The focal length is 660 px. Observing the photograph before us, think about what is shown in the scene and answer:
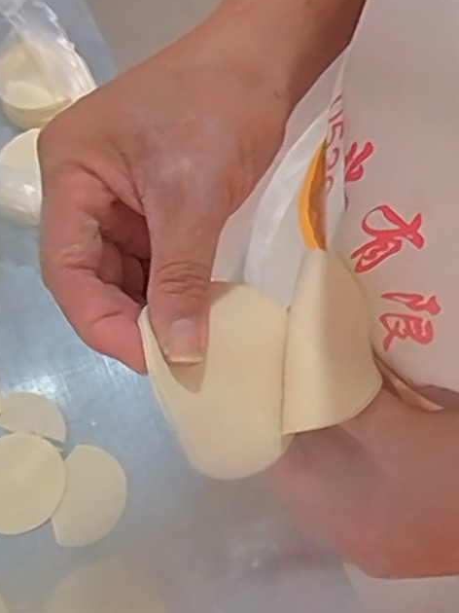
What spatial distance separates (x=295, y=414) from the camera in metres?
0.28

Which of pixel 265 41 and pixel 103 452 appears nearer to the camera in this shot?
pixel 265 41

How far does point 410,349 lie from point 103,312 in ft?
0.41

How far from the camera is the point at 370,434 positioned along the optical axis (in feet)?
0.87

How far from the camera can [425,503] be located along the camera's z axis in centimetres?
25.3

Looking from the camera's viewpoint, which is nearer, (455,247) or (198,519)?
(455,247)

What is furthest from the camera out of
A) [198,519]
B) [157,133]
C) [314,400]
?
[198,519]

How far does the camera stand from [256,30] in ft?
0.87

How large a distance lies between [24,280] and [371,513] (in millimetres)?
483

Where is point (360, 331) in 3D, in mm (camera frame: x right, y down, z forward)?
(59, 11, 293)

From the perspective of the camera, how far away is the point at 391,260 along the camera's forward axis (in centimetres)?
28.1

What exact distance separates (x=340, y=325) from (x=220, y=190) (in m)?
0.09

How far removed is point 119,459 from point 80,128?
391 mm

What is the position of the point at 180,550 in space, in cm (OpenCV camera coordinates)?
(-4.2, 20.7, 54.7)

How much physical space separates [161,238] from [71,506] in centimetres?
38.5

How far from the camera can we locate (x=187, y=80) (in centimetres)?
25.1

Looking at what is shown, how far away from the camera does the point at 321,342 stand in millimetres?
288

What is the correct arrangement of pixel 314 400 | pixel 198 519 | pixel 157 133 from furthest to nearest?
pixel 198 519, pixel 314 400, pixel 157 133

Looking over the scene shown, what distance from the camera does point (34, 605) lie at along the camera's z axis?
0.53 m

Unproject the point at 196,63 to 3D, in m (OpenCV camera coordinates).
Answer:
(-0.012, -0.090, 0.254)

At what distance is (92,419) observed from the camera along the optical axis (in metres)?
0.60

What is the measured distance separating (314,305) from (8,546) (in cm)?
40.0

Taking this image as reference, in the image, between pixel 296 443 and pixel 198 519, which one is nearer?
pixel 296 443
